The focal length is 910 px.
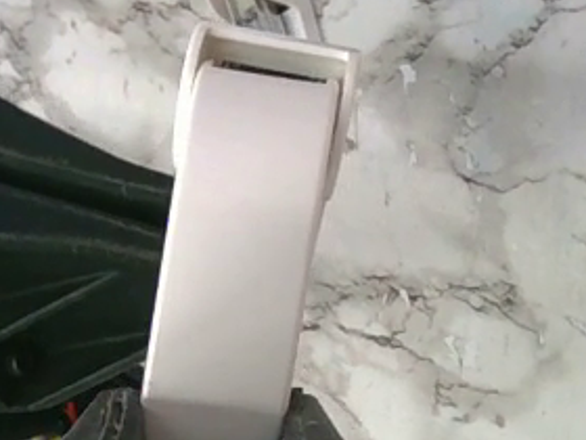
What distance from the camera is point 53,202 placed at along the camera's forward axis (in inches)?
7.46

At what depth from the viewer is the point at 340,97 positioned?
5.51 inches

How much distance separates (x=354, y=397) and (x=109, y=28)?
21.2 cm

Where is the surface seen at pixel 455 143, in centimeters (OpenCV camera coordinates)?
(5.2, -2.4, 29.8)

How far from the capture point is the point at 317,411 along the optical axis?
125 millimetres

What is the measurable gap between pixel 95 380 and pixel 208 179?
0.09 meters

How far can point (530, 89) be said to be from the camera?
274 mm

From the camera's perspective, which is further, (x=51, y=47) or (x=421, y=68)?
(x=51, y=47)

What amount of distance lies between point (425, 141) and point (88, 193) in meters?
0.14

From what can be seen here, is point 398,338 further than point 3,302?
Yes

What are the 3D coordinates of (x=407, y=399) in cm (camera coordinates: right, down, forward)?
(4.2, 6.6, 33.3)

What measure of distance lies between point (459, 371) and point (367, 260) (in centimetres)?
5.3

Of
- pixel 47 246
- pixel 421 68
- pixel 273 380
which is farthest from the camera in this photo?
pixel 421 68

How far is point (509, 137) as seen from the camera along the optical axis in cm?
28.2

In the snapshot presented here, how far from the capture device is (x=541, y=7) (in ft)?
0.88

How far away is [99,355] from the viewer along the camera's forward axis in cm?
20.9

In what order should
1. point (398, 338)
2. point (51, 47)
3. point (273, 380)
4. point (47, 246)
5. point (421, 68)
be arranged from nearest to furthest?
point (273, 380) → point (47, 246) → point (421, 68) → point (398, 338) → point (51, 47)

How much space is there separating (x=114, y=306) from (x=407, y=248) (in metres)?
0.14

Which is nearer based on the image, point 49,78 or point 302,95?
point 302,95

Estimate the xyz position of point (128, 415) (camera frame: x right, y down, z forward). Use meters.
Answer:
(-0.023, 0.027, 0.124)

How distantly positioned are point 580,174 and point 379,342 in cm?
10.5

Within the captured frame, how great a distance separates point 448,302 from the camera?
0.31 meters

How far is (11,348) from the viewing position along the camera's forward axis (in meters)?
0.21
